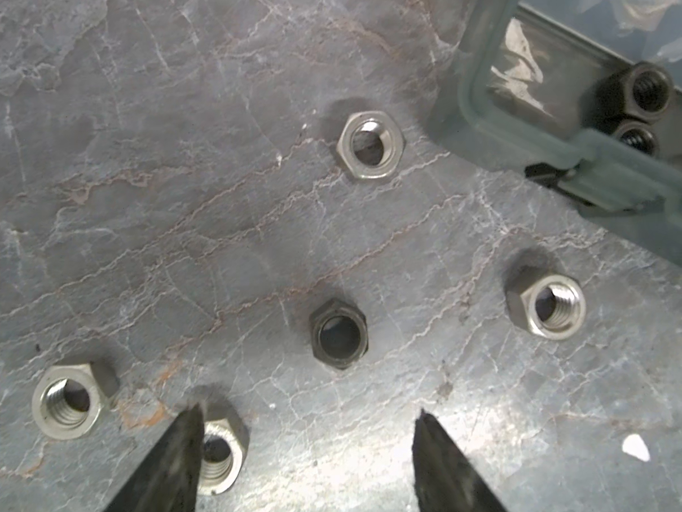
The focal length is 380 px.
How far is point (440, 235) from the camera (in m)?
0.15
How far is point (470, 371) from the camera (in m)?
0.15
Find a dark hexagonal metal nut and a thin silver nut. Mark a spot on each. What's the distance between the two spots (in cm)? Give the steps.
Dark hexagonal metal nut: pixel (634, 94), depth ≈ 14.9 cm
Thin silver nut: pixel (371, 129), depth ≈ 14.5 cm
Offset across the image ≈ 10.5 cm
Depth offset = 14.9 − 14.5 = 0.4 cm
Straight-line distance = √(offset across the image² + depth offset²) = √(10.5² + 0.4²) = 10.5 cm
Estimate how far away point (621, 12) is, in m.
0.13
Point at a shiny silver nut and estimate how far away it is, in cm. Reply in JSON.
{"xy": [544, 296], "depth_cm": 15.1}
